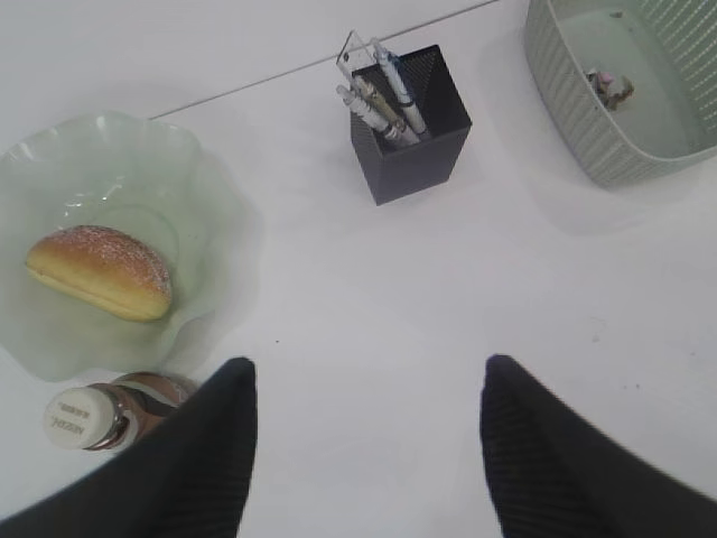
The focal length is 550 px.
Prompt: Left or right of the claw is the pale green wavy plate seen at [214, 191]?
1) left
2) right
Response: 1

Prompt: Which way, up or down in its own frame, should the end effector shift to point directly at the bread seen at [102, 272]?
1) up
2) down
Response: 2

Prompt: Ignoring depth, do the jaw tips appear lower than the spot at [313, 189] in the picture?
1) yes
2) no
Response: 1

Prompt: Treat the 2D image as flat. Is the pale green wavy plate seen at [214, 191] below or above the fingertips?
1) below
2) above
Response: 2

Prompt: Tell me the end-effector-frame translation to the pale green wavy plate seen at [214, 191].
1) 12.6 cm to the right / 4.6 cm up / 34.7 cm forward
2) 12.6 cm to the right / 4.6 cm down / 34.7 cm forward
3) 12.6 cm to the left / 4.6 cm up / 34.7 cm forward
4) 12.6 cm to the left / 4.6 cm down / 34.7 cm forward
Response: 4

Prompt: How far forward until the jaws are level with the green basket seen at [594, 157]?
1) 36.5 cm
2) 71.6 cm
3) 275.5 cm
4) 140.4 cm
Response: 1

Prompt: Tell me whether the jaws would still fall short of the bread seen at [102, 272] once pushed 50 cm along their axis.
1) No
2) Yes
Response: 1

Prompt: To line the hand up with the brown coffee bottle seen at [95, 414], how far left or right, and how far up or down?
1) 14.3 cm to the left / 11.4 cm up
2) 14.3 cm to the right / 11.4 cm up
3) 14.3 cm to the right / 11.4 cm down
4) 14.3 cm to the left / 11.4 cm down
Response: 4

